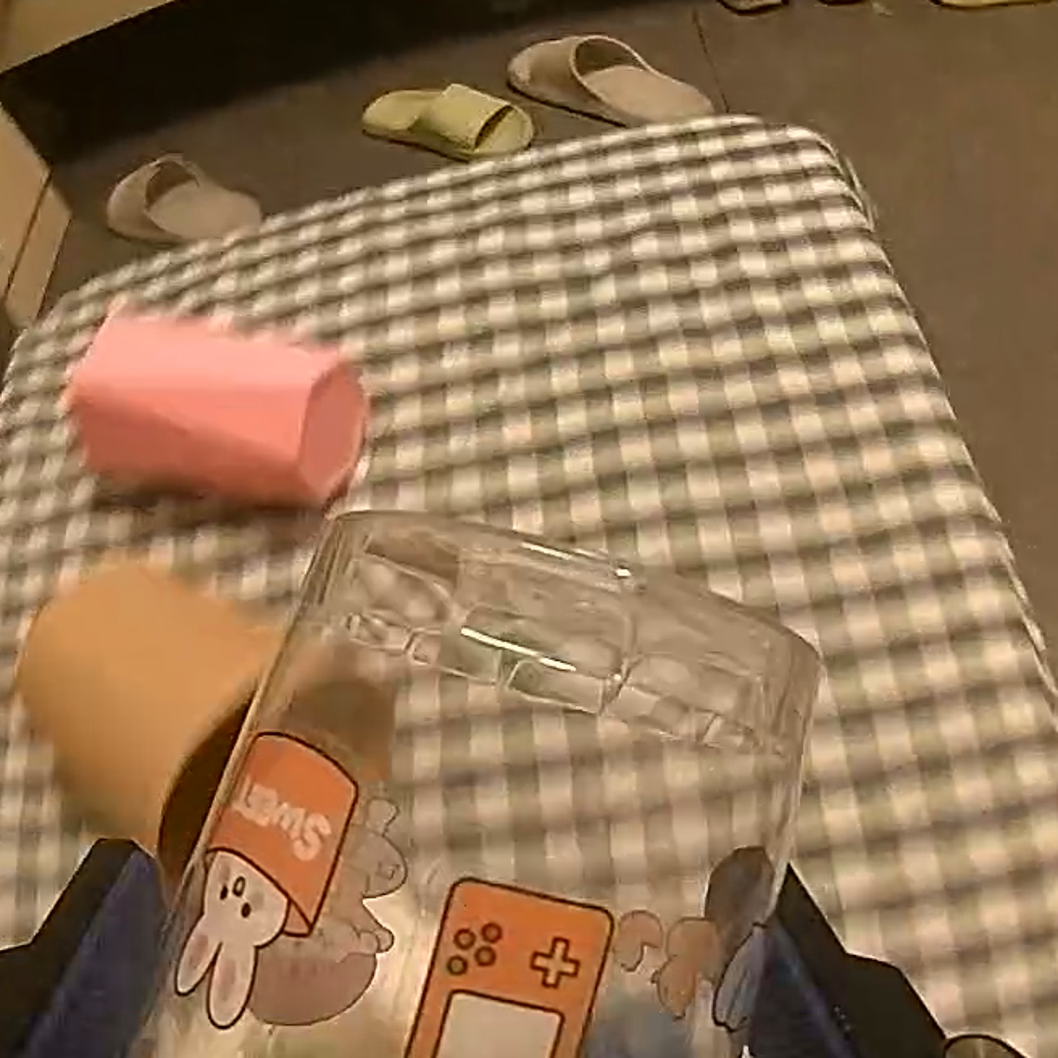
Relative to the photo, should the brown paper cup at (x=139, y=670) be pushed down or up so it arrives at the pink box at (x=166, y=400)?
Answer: up
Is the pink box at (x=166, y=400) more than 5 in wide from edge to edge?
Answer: no
